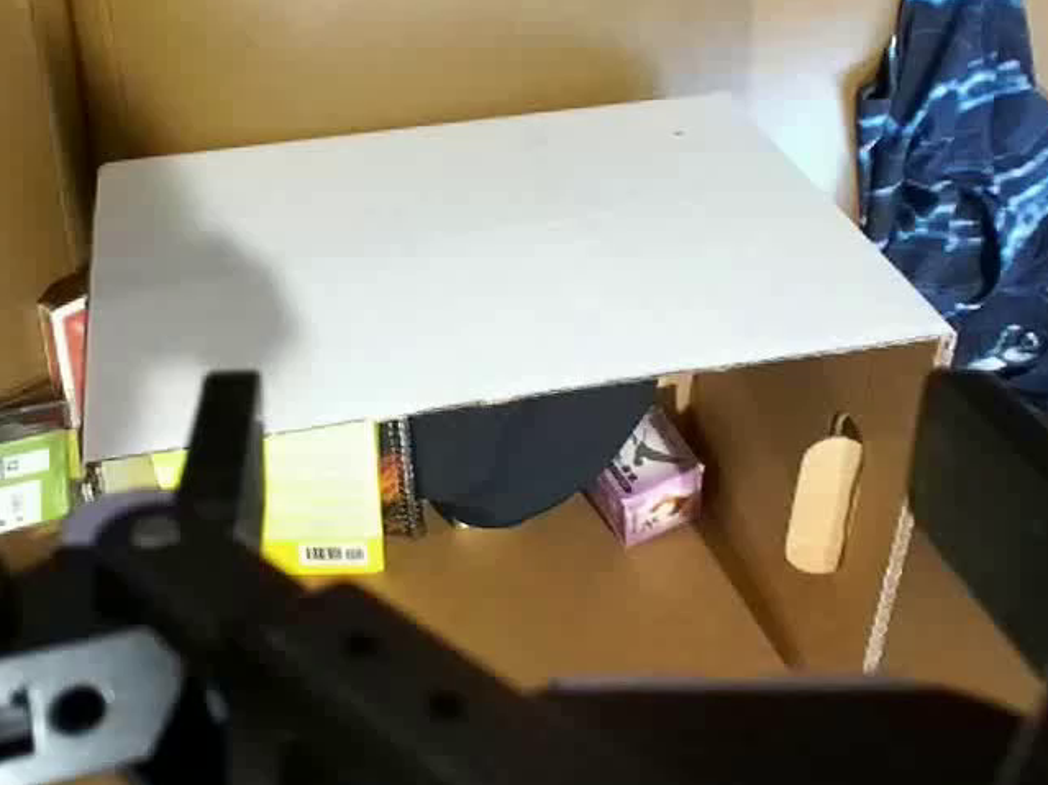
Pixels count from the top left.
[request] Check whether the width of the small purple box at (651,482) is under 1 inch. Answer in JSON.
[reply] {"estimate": false}
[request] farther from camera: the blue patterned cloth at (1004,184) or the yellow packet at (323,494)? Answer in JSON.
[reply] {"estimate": "blue patterned cloth"}
